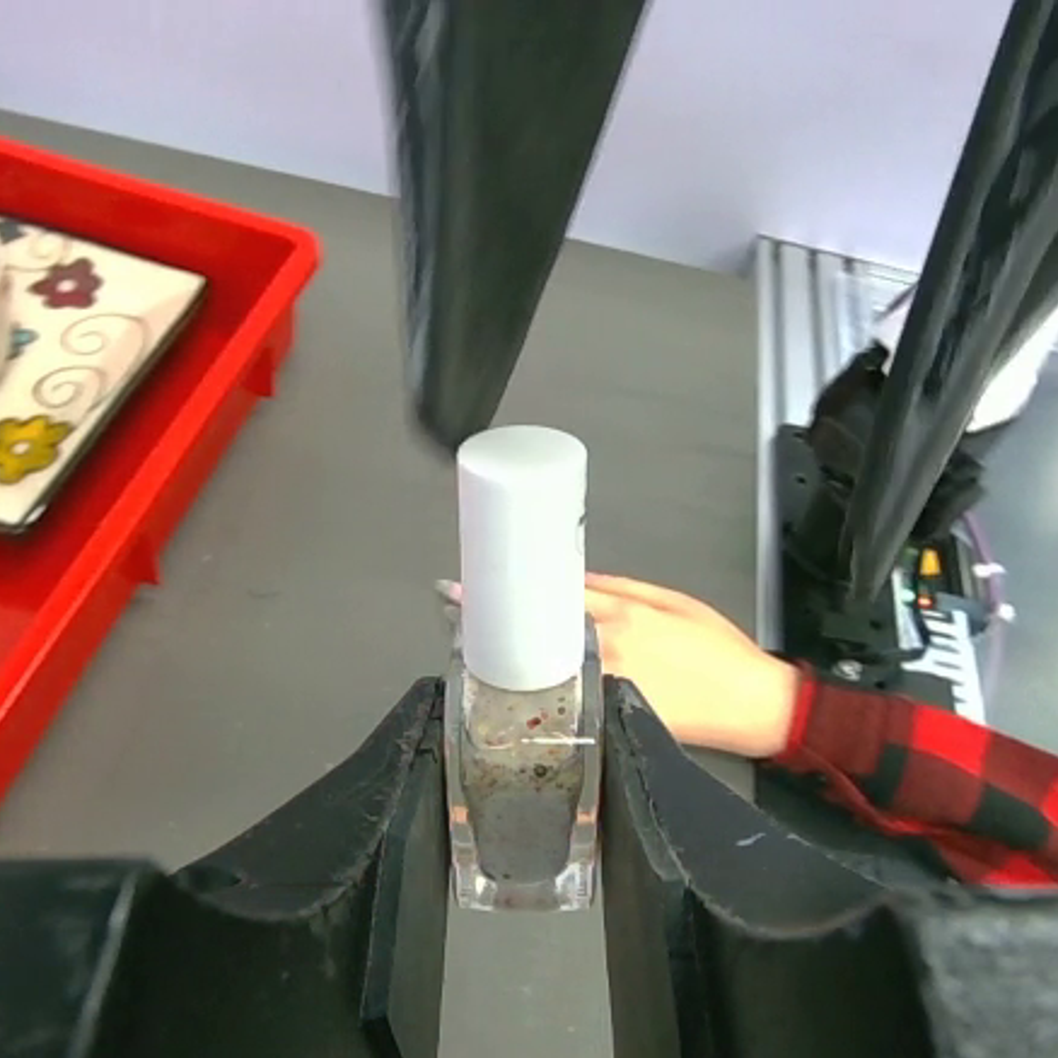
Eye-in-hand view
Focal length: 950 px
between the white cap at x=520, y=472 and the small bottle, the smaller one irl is the white cap.
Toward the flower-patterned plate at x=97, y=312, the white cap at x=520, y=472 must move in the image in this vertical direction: up.
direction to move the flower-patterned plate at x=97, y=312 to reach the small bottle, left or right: right
